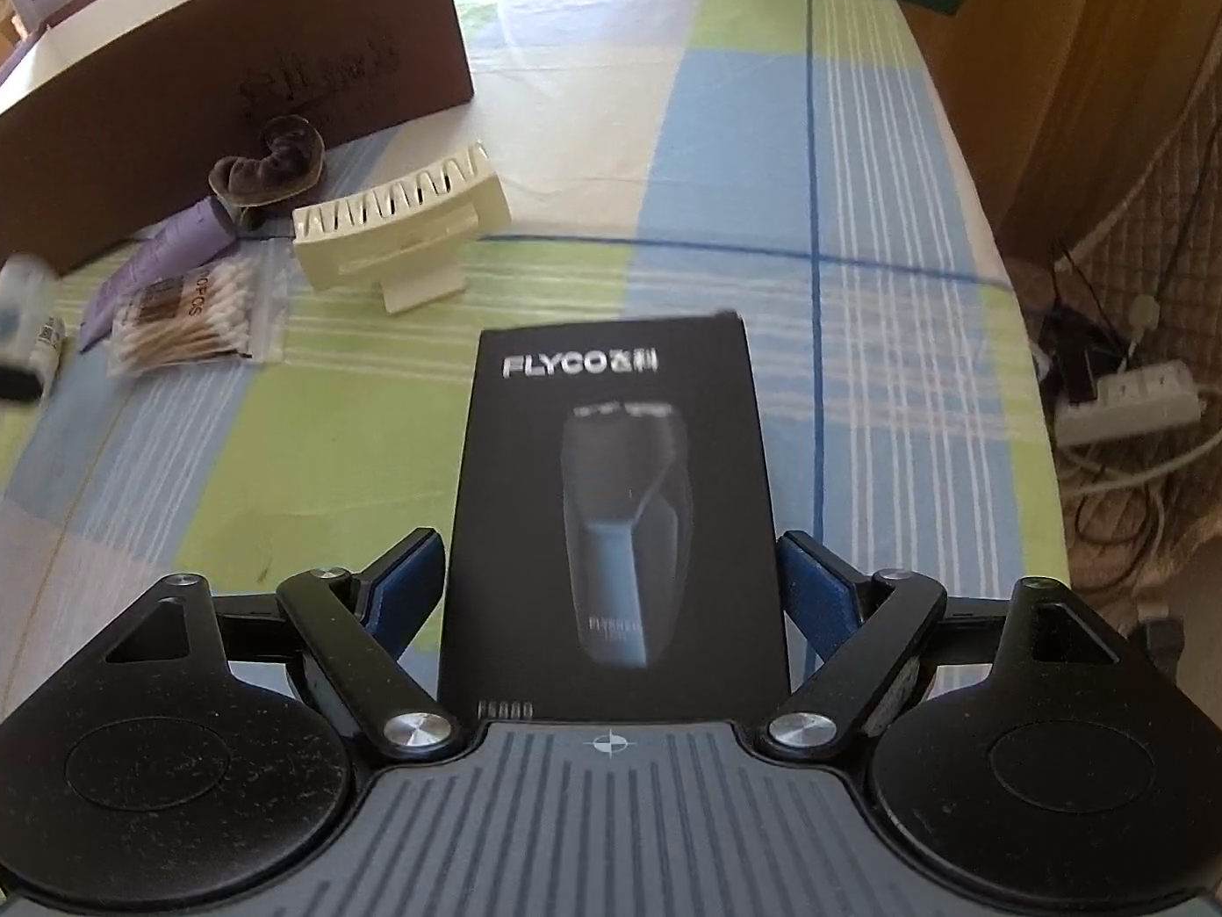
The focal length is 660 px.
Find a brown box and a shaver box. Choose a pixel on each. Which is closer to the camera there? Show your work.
Brown box: pixel (315, 7), depth ~ 26.3 cm
Shaver box: pixel (613, 562), depth ~ 11.1 cm
Depths: 11.1 < 26.3
Closer: shaver box
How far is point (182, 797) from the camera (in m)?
0.040
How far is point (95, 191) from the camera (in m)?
0.280
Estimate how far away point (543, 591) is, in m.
0.110
